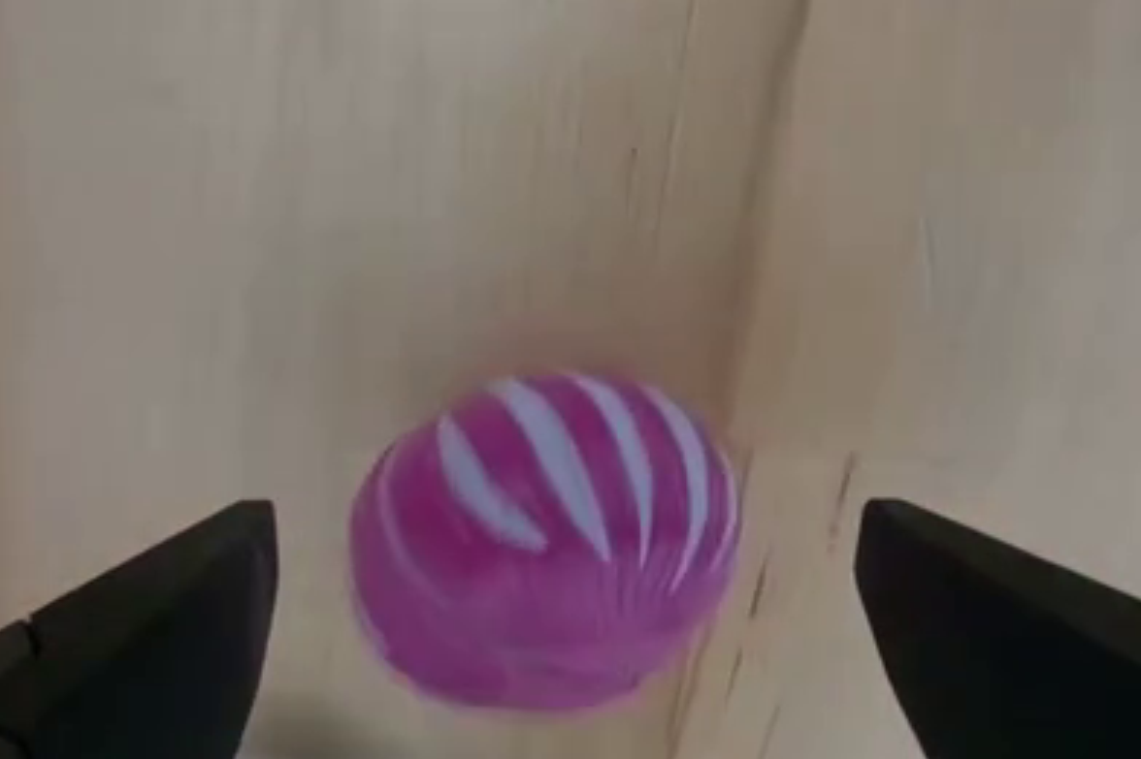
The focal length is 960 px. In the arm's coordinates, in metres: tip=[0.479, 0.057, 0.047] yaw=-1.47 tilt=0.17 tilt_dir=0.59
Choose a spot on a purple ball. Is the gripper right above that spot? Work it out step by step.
Purple ball: pixel (548, 504)
Spot straight below the gripper: (582, 526)
Error right in the image ≈ -0.004 m
Error up in the image ≈ 0.002 m
Image right, in the arm's axes = (cos(yaw), sin(yaw)) = (cos(-1.47), sin(-1.47)) = (0.101, -0.995)
Image up, in the arm's axes = (-sin(yaw), cos(yaw)) = (0.995, 0.101)
Move = error right × image right + error up × image up = -0.004 × (0.101, -0.995) + 0.002 × (0.995, 0.101) = (0.002, 0.004) m
Target = tip + move = (0.479, 0.057) + (0.002, 0.004) = (0.481, 0.061) m
Distance to move = √(0.002² + 0.004²) = 0.004 m
Lined up (within 0.02 m)? 0.004 < 0.02, so yes
